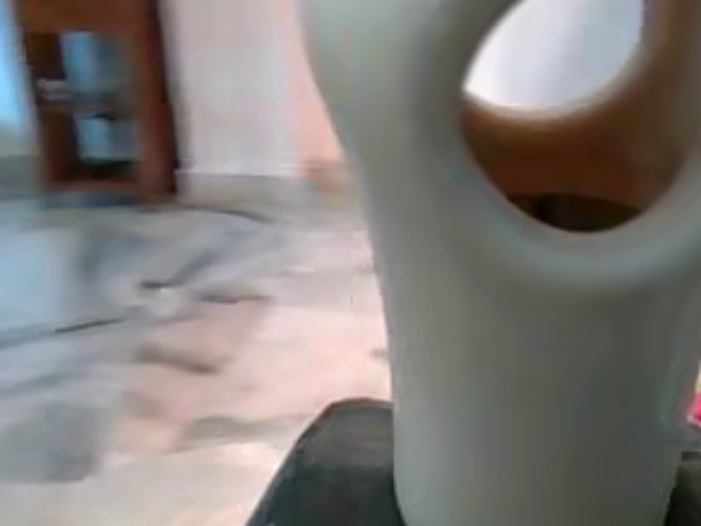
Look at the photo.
Camera-to-spot at pixel [562, 464] range?
A: 107 millimetres
B: 191 millimetres
C: 60 millimetres
=> C
Depth of the spot at pixel [685, 503] from the viewer?
A: 46 millimetres
B: 73 millimetres
=> B
In this picture, how far from the camera is the spot at pixel [606, 505]?
A: 61 millimetres
B: 35 millimetres
=> A
I'd like the distance from the camera to the spot at pixel [493, 380].
A: 133 millimetres
B: 61 millimetres
=> B
please estimate depth for the spot at pixel [464, 397]
A: 89 millimetres
B: 63 millimetres
=> B
Measure how far the spot at pixel [505, 332] and the spot at pixel [603, 157] are from each other.
A: 28 millimetres
B: 13 millimetres
=> B
In this photo, does the spot at pixel [505, 332] lie less than 24 millimetres from the point the shot was taken from?
A: No
B: Yes
=> A
From the camera's point of view, is the spot at pixel [603, 157] more than 26 millimetres away?
A: Yes
B: No
=> A
